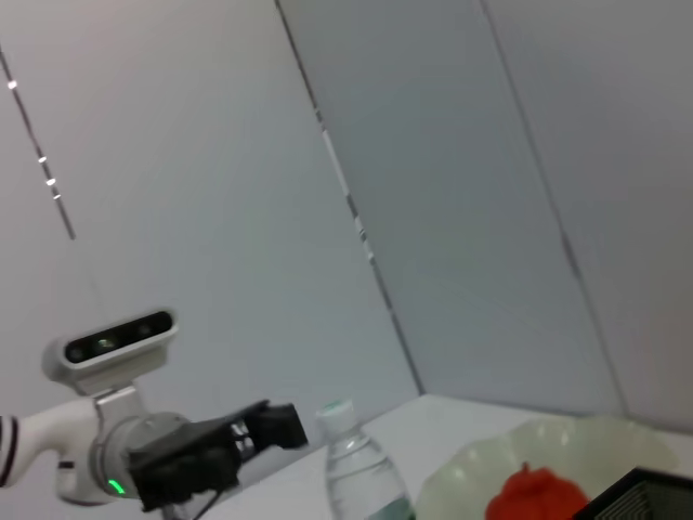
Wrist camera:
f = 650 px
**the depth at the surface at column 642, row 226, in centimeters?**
About 62.4 centimeters.

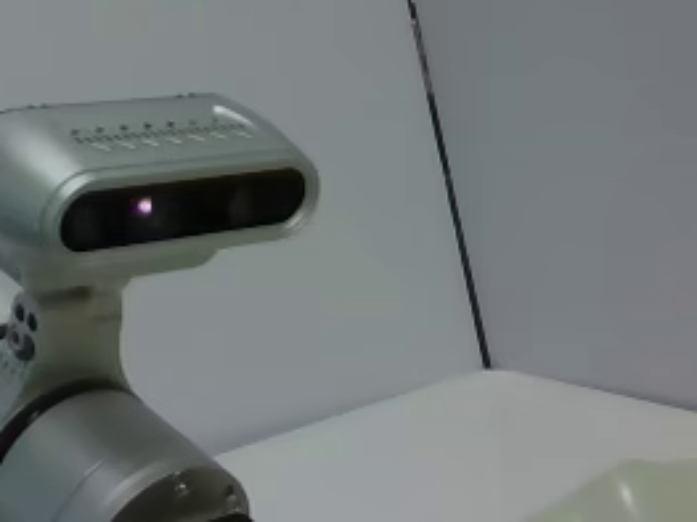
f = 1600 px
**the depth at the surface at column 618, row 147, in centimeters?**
About 89.7 centimeters.

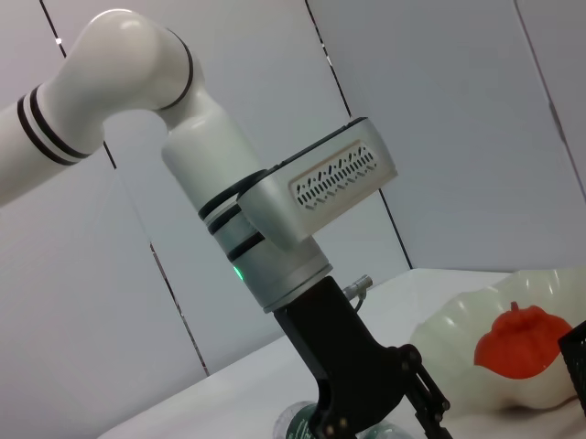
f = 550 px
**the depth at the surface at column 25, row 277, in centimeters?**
About 84.3 centimeters.

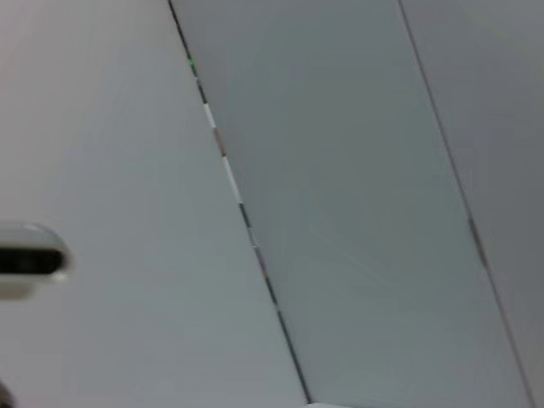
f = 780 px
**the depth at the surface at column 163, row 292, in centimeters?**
About 102.2 centimeters.

